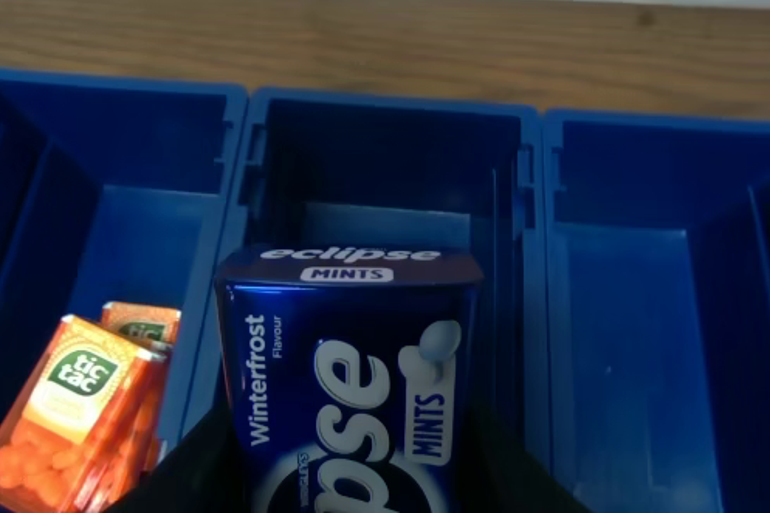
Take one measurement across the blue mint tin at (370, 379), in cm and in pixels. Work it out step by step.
Physical span ≈ 3.2 cm
Opposite edges: (226, 379), (465, 379)
Span in the image = 465 − 226 = 239 px
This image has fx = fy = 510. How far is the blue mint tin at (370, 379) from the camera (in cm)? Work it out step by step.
Depth = focal length × physical span / span in the image = 510 × 3.2 / 239 = 6.8 cm
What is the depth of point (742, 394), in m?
0.19
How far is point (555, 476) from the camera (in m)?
0.13
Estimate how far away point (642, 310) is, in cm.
22.5
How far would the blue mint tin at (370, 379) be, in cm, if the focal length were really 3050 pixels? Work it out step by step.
Depth = focal length × physical span / span in the image = 3050 × 3.2 / 239 = 40.8 cm
